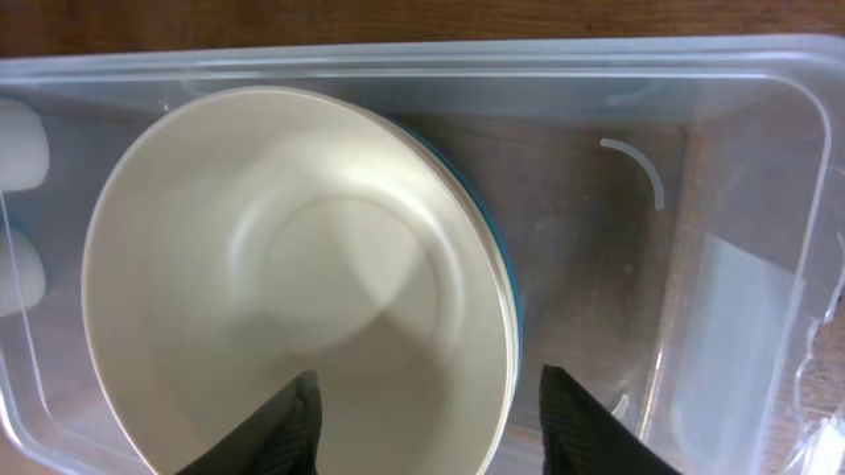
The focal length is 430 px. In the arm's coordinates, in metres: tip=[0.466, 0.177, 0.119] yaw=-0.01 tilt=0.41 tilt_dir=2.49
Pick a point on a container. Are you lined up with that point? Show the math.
Container: pixel (681, 290)
Spot straight below the gripper: (505, 261)
Offset right in the image ≈ 0.078 m
Offset up in the image ≈ -0.007 m
Image right, in the arm's axes = (cos(yaw), sin(yaw)) = (cos(-0.01), sin(-0.01)) = (1.000, -0.010)
Image up, in the arm's axes = (-sin(yaw), cos(yaw)) = (0.010, 1.000)
Move = offset right × image right + offset up × image up = 0.078 × (1.000, -0.010) + (-0.007) × (0.010, 1.000) = (0.078, -0.008) m
Target = tip + move = (0.466, 0.177) + (0.078, -0.008) = (0.544, 0.169) m
Distance to move = √(0.078² + (-0.008)²) = 0.078 m
Lined up (within 0.02 m)? 0.078 ≥ 0.02, so no
